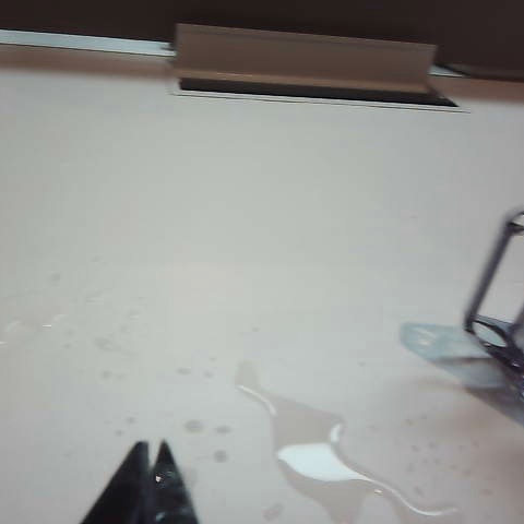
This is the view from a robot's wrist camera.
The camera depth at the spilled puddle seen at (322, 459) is 23.3cm.
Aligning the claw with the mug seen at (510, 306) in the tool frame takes 21.7cm right and 11.0cm down.
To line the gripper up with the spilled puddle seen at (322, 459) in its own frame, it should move 6.5cm right and 11.4cm down.
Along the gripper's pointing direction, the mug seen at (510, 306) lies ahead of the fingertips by 21.9cm.
